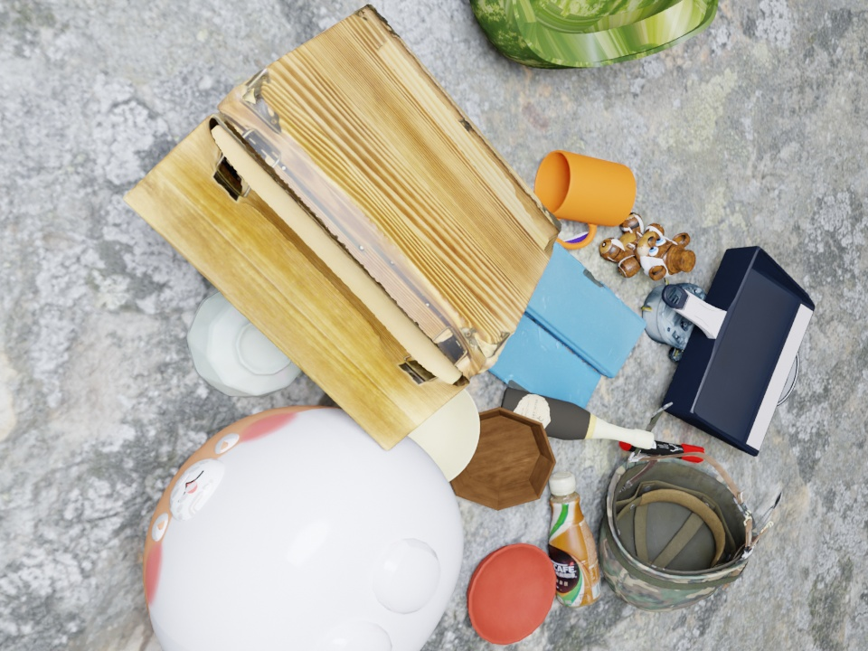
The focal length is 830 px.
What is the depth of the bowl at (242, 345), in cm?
79.9
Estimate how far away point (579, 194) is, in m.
0.955
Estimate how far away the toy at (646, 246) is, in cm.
103.9
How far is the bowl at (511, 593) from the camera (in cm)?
99.9
